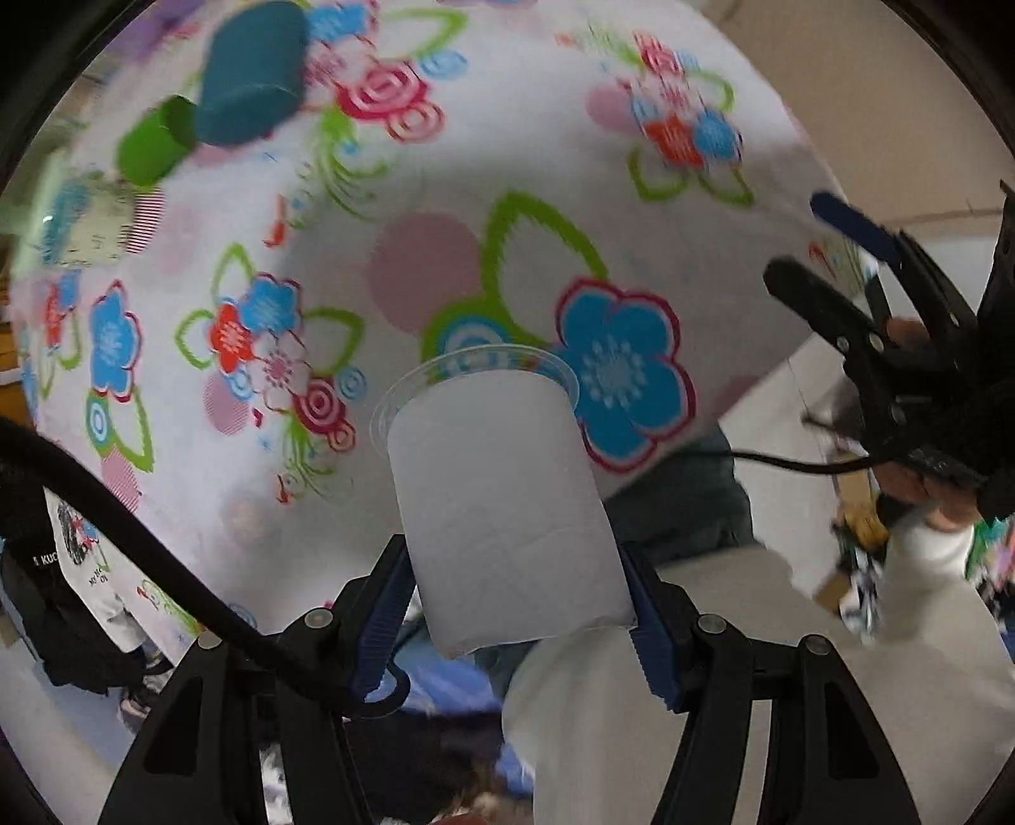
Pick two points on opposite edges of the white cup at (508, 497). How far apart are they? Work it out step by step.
True size ~ 5.8 cm
Edge pixels: (402, 525), (593, 476)
Apparent size = sqrt((593 - 402)**2 + (525 - 476)**2) = 197 px
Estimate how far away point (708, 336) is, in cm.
17.9
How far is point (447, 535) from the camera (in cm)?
10.1
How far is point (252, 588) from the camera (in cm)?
21.0
